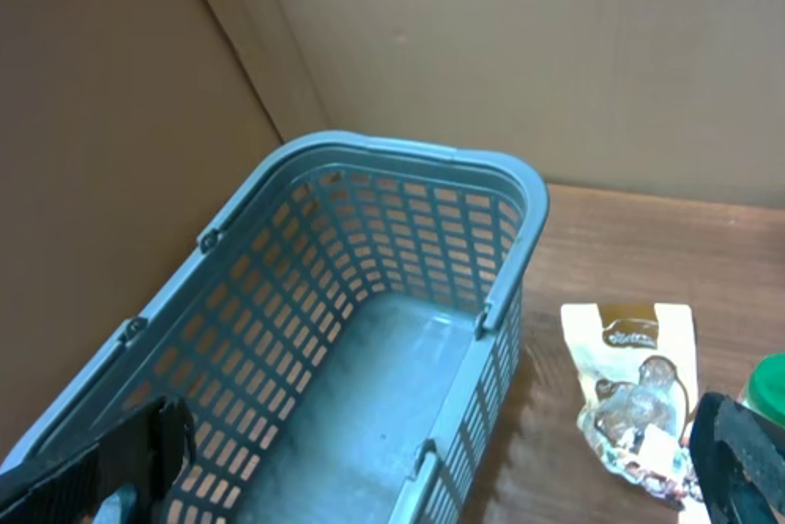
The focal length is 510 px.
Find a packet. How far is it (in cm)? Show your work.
Location: (631, 341)
Edge pixels: (627, 305), (636, 483)
Apparent size = √((636 - 627)² + (483 - 305)²) = 178 px
Real size ≈ 19.5 cm
Depth = focal length · real size / apparent size = 510 · 19.5 / 178 = 55.9 cm
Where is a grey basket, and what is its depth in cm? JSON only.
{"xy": [327, 329], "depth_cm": 64.3}
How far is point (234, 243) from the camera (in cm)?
49.7
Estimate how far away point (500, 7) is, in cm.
63.7
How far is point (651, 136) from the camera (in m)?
0.70
